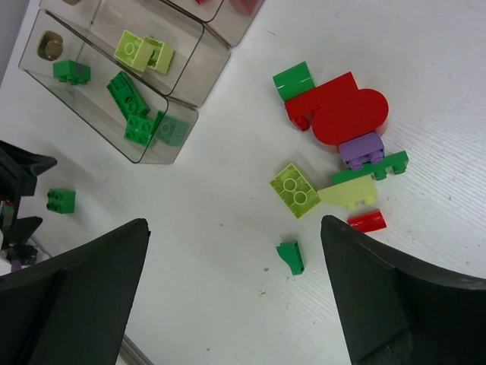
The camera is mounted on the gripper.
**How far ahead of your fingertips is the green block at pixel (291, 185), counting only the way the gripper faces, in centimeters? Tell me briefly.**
Approx. 10.7 cm.

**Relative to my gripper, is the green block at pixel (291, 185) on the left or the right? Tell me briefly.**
Looks like right.

